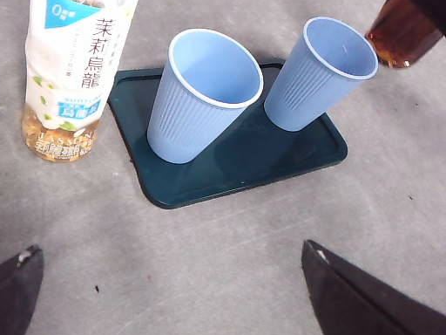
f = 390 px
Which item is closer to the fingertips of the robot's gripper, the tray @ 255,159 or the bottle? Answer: The bottle.
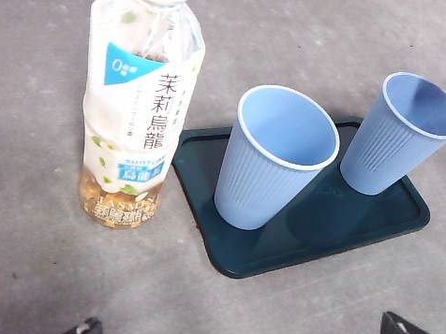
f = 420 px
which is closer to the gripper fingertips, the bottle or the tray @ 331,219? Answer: The bottle.
